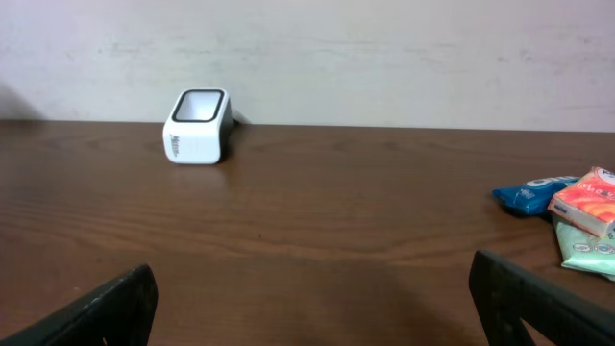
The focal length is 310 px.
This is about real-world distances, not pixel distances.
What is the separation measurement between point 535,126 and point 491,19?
0.719ft

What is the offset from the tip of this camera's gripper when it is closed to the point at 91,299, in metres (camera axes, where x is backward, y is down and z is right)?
(0.025, -0.006, -0.048)

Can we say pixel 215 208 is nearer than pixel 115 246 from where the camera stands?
No

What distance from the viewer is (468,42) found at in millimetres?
506

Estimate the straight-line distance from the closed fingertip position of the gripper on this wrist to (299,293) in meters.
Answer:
0.204

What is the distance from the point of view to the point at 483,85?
21.18 inches

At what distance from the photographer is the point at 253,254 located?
326mm

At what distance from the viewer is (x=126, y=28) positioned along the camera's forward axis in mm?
546

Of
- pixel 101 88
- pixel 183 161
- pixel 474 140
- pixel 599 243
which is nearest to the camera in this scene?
pixel 599 243

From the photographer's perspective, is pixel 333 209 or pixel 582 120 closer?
pixel 333 209

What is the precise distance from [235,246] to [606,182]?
1.309 ft

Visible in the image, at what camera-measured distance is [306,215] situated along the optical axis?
0.378 meters

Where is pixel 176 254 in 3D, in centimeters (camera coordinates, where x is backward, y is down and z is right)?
(-32.6, 8.7, -13.5)

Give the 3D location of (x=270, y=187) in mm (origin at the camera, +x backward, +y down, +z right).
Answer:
(-430, 22, -47)

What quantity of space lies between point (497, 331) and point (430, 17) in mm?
521

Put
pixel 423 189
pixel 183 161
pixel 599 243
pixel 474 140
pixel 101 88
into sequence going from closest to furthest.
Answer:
pixel 599 243
pixel 423 189
pixel 183 161
pixel 474 140
pixel 101 88

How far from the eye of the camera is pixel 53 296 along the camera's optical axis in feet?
0.928

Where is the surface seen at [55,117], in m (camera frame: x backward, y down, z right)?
(-0.660, -0.115, -0.534)

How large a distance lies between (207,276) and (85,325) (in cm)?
25.3

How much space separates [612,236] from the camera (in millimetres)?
297

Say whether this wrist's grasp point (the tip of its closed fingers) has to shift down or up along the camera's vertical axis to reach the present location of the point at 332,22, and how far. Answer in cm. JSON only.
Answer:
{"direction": "up", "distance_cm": 27.9}

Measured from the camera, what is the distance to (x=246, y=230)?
357 millimetres

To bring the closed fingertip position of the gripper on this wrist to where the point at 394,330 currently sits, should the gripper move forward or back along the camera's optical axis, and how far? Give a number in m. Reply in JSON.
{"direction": "forward", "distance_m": 0.159}

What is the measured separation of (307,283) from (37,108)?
28.00 inches

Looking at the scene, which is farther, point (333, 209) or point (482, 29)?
point (482, 29)

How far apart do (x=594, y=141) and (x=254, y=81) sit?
61.5 centimetres

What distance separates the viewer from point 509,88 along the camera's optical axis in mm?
538
